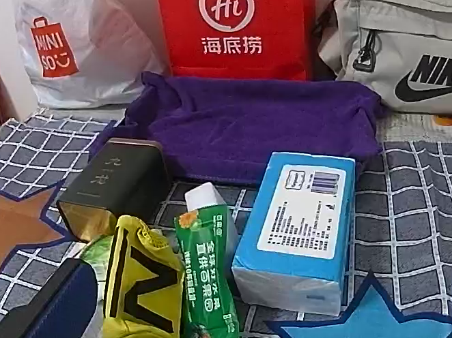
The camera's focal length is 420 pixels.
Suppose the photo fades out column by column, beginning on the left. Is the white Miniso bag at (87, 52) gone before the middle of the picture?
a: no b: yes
b: yes
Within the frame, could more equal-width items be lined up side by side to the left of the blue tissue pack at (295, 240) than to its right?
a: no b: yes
b: yes
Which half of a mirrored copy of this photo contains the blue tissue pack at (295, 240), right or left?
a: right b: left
b: left
